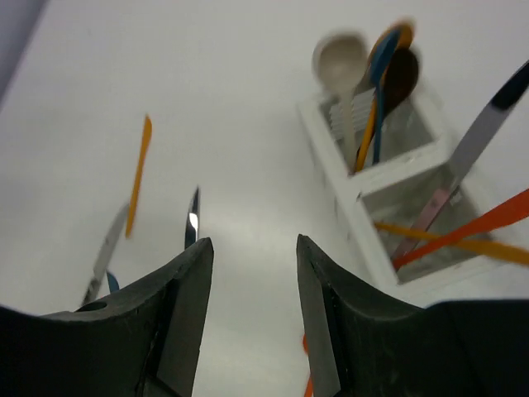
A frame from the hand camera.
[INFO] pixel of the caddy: (355, 198)
